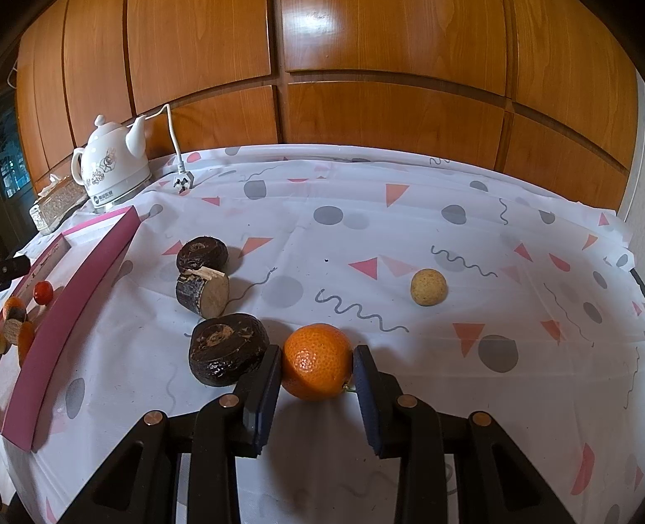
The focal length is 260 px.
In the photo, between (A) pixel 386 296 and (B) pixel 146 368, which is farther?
(A) pixel 386 296

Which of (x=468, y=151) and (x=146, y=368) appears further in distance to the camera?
(x=468, y=151)

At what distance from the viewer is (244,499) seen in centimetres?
7.3

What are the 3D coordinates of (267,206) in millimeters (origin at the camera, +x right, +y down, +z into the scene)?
(-61, -63, 282)

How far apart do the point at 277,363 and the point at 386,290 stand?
0.107m

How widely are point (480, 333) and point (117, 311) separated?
268 millimetres

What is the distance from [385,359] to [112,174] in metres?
0.521

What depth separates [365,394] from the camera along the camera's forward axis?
0.088 metres

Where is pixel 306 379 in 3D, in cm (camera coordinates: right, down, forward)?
(-0.7, 5.2, 10.5)

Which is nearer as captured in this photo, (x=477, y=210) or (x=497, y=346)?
(x=497, y=346)

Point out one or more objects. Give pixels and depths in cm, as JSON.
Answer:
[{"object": "patterned tablecloth", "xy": [406, 226], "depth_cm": 25.1}]

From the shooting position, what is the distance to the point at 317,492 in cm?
7.9

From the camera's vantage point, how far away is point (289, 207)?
0.920 feet

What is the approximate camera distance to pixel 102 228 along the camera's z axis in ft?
0.849

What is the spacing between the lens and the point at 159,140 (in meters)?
0.454

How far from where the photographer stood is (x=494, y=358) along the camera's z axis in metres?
0.129

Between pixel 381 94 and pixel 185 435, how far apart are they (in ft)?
1.482

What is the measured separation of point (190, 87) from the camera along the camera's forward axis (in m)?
0.372
